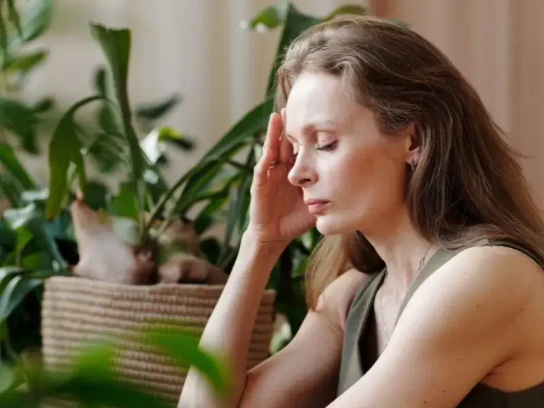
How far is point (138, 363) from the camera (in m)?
2.022
